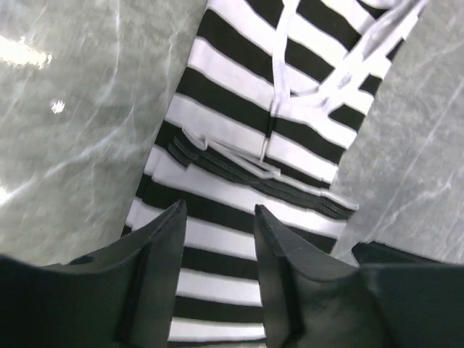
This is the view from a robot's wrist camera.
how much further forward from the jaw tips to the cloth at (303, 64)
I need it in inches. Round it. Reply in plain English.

Close to 6 inches.

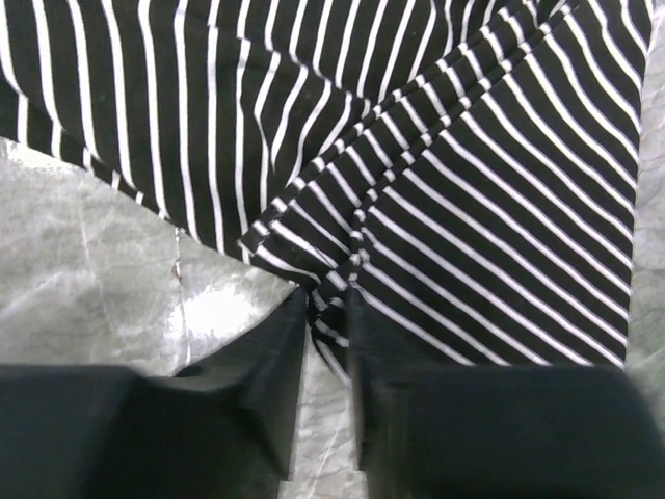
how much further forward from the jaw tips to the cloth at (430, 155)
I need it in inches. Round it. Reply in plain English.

Close to 2 inches.

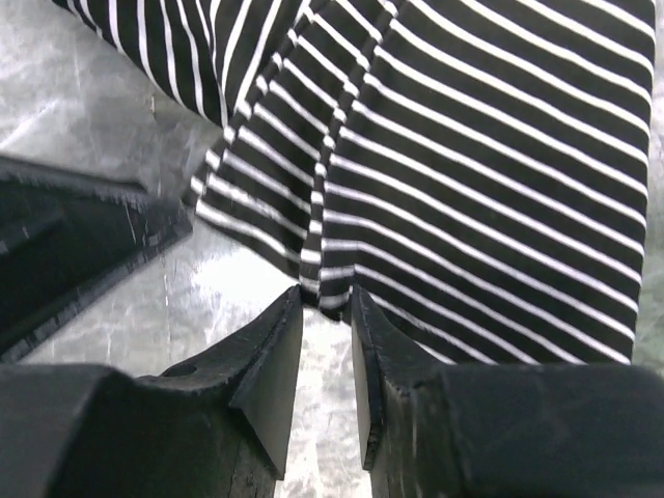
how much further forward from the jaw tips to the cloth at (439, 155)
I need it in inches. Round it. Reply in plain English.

Close to 2 inches.

